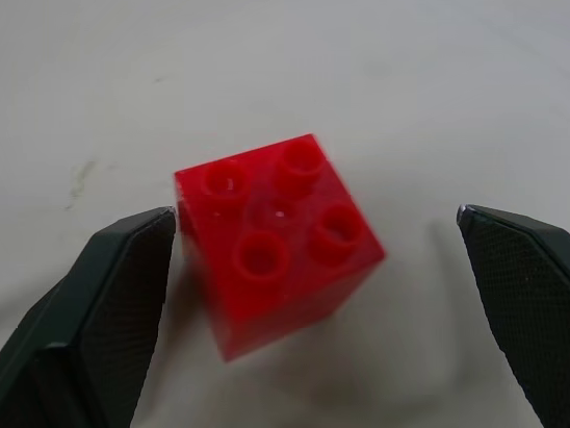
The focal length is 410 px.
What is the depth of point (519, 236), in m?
0.076
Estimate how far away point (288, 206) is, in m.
0.084
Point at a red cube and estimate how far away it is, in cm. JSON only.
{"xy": [280, 240], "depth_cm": 7.6}
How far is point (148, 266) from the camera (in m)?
0.078
